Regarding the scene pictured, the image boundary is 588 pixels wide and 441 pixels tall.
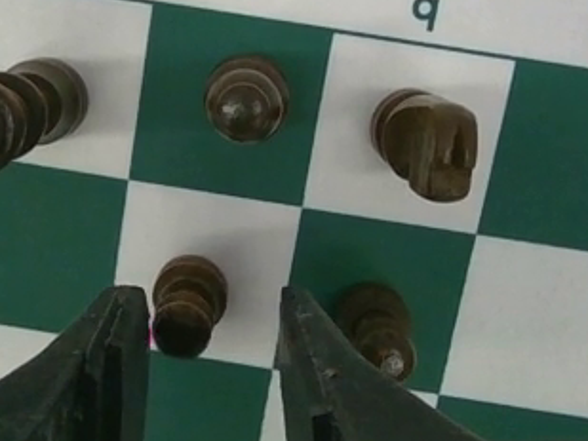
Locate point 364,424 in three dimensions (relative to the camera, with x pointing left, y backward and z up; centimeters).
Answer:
(-0.7, -8.5, -2.1)

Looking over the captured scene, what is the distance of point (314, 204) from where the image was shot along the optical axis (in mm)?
176

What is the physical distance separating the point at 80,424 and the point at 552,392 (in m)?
0.13

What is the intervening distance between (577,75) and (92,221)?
105 millimetres

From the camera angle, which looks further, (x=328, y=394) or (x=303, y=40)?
(x=303, y=40)

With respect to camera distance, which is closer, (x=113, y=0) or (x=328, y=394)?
(x=328, y=394)

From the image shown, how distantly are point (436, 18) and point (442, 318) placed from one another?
0.06 meters

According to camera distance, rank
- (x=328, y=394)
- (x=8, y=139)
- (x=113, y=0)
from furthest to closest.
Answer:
(x=113, y=0), (x=8, y=139), (x=328, y=394)

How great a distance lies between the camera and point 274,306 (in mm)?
181

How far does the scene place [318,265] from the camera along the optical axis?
179 mm

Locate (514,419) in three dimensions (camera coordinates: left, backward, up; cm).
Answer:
(-4.9, -18.7, -4.4)

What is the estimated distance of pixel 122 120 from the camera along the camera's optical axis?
0.17 meters

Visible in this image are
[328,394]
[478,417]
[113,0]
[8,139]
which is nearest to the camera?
[328,394]

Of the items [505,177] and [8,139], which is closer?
[8,139]

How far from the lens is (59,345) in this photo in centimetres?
11.1

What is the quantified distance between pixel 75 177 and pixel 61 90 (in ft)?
0.07

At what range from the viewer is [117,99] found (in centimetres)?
17.0

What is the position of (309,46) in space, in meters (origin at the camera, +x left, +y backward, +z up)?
(-0.003, -0.168, 0.035)

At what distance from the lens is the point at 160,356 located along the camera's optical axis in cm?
18.3

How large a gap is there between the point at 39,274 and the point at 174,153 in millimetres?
41

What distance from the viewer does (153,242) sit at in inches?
6.96

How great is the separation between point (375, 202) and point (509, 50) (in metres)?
0.04

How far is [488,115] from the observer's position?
6.77 inches
